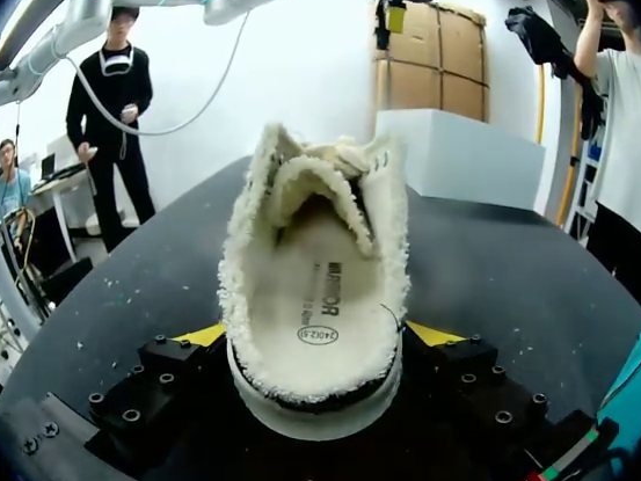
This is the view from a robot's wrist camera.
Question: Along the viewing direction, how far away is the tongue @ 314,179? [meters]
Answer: 0.136 m

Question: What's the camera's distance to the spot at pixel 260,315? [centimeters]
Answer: 10.5 cm

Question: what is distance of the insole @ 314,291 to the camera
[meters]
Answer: 0.127 m

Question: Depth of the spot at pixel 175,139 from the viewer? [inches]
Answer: 55.6 in

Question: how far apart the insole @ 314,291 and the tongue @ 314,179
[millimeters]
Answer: 62 mm

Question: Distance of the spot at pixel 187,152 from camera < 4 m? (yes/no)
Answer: yes

